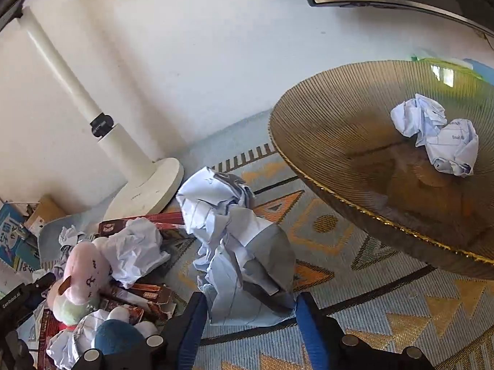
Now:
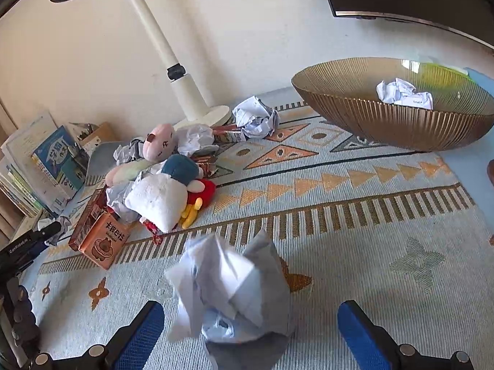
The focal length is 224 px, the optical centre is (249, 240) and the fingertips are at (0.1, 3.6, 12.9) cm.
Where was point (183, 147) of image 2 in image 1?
[118, 274]
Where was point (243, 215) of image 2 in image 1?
out of view
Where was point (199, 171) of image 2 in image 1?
[148, 330]
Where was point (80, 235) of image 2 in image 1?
out of view
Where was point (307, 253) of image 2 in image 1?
out of view
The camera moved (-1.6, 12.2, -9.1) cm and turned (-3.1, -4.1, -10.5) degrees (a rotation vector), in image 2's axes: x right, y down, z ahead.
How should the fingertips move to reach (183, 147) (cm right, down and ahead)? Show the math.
In image 1: (118, 274)
Lens distortion: too large to triangulate
Depth ≈ 26.5 cm
Right of the camera ≈ -8.6 cm
Down from the camera ≈ -12.1 cm
From the fingertips = (right, down, depth) - fingertips = (-8.6, -12.1, 26.5) - (0.1, 3.6, 12.9) = (-8.7, -15.7, 13.6) cm
Between the fingers? no
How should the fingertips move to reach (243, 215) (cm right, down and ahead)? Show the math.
In image 1: out of view, so can't triangulate
Depth ≈ 20.3 cm
Right of the camera = (x - centre x) · depth / focal length = (243 - 249) · 20.3 / 224 = -0.5 cm
Down from the camera = (y - centre y) · depth / focal length = (215 - 240) · 20.3 / 224 = -2.3 cm
From the fingertips = (right, down, depth) - fingertips = (-0.5, -2.3, 20.3) - (0.1, 3.6, 12.9) = (-0.6, -5.9, 7.4) cm
Between the fingers? no
